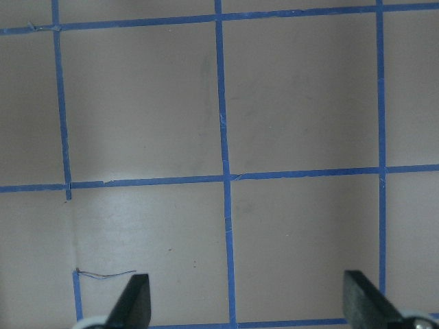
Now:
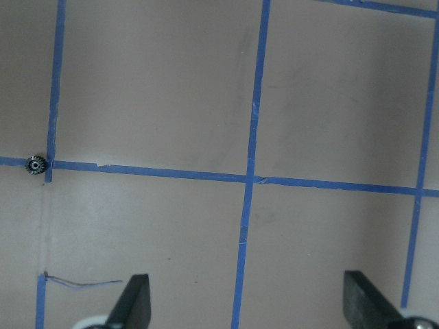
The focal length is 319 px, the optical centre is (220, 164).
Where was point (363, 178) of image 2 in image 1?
[327, 164]
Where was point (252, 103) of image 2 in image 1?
[219, 115]
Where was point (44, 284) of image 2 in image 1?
[78, 278]
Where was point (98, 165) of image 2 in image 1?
[104, 182]
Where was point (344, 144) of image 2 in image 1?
[305, 137]
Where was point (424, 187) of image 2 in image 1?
[386, 165]
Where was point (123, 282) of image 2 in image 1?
[137, 271]
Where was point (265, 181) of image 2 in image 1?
[240, 178]
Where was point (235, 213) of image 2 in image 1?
[218, 207]
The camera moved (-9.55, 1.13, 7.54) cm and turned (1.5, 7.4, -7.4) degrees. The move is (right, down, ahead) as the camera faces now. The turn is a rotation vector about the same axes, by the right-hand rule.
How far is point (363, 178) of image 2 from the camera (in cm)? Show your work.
In image 1: (327, 164)
Lens distortion: small
Without the rotation = (327, 164) rotated by (-1.5, -7.4, 7.4) degrees = (282, 183)
Disparity in x = 282 − 363 = -81 px
Pixels from centre = 282 − 220 = 62 px
Depth = (focal length × move right − pixels from centre × move ahead) ÷ disparity = (319 × (-9.55) − 62 × 7.54) ÷ (-81) = (-3046.45 − 467.48) ÷ (-81) = -3513.93 ÷ (-81) = 43.4 cm
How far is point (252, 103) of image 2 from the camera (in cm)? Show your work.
In image 1: (219, 115)
Lens distortion: small
Without the rotation = (219, 115) rotated by (-1.5, -7.4, 7.4) degrees = (184, 121)
Disparity in x = 184 − 252 = -68 px
Pixels from centre = 184 − 220 = -36 px
Depth = (focal length × move right − pixels from centre × move ahead) ÷ disparity = (319 × (-9.55) − (-36) × 7.54) ÷ (-68) = (-3046.45 − (-271.44)) ÷ (-68) = -2775.01 ÷ (-68) = 40.8 cm
